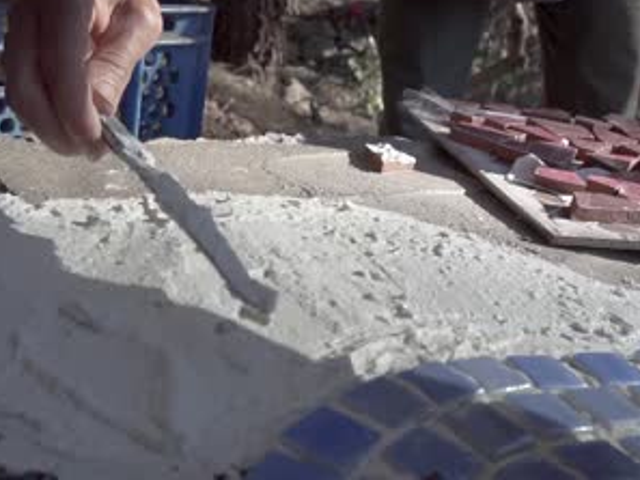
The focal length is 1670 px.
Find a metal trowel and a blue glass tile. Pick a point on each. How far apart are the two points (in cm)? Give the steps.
Metal trowel: at (190, 220), depth ≈ 85.6 cm
Blue glass tile: at (330, 438), depth ≈ 79.7 cm
Difference in the image plane ≈ 12.5 cm
Depth difference = 85.6 − 79.7 = 5.9 cm
Straight-line distance = √(difference in the image plane² + depth difference²) = √(12.5² + 5.9²) = 13.8 cm
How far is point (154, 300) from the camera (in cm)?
89.4
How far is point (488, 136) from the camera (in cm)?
126.5
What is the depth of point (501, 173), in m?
1.218
